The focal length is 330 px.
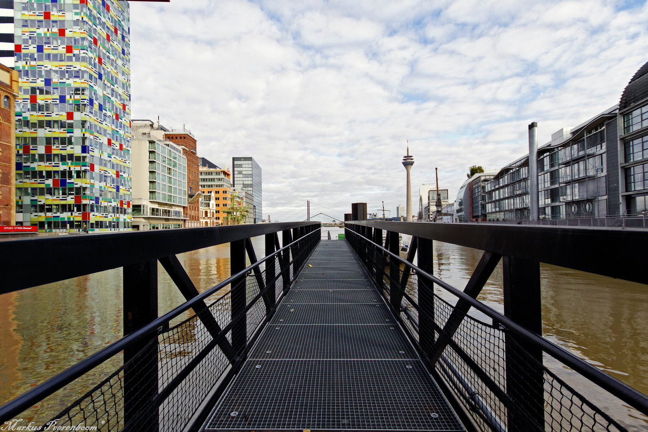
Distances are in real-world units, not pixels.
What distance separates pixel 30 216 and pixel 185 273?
165 ft

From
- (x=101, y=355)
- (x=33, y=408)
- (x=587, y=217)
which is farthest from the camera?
(x=587, y=217)

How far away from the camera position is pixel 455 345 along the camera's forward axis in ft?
6.85

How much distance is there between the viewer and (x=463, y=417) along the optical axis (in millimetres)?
1914

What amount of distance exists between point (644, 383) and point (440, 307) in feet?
23.1

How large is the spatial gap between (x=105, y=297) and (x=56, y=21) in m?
43.4

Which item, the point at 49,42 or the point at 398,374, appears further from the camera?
the point at 49,42

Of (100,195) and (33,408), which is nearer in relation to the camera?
(33,408)

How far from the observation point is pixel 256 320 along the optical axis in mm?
3502

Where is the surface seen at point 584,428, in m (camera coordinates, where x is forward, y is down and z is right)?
(4.39, 2.85, 3.49)

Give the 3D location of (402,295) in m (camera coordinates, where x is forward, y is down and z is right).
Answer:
(3.55, 0.87, 0.85)

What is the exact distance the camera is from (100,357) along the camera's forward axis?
1.12 meters

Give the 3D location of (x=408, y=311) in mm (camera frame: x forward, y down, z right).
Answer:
(3479, 1013, 897)

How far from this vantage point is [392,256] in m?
3.65

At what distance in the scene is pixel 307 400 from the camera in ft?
7.34

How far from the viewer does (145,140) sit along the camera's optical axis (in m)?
58.5

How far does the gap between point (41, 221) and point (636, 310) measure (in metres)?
52.6

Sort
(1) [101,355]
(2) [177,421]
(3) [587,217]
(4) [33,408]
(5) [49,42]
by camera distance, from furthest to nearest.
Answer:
1. (5) [49,42]
2. (3) [587,217]
3. (4) [33,408]
4. (2) [177,421]
5. (1) [101,355]

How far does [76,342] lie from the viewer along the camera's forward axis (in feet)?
28.3

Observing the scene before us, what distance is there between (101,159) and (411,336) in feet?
163

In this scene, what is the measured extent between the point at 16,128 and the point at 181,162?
32211mm

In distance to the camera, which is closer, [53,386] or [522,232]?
[53,386]

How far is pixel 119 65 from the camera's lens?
4819 cm
